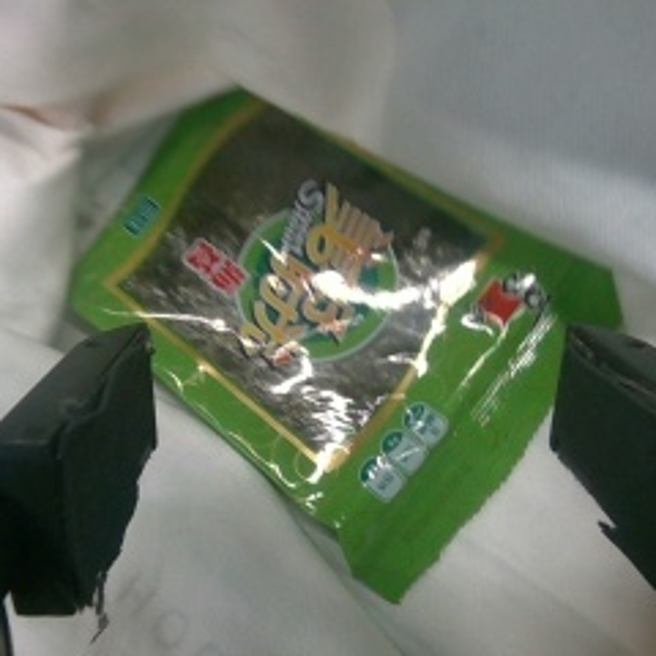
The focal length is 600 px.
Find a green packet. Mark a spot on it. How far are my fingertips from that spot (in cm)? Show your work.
Where the fingertips would meet: at (349, 362), depth ≈ 11.2 cm
Green packet: at (356, 310), depth ≈ 18.0 cm
Forward = object depth - fingertip depth = 18.0 - 11.2 = 6.8 cm
Right of the fingertips ≈ 0.8 cm
Down from the fingertips ≈ -1.2 cm
Straight-line distance = sqrt(forward^2 + right^2 + down^2) = sqrt(6.8^2 + 0.8^2 + (-1.2)^2) = 7.0 cm
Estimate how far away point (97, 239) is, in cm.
19.7
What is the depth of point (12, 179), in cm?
17.0
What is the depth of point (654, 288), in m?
0.145
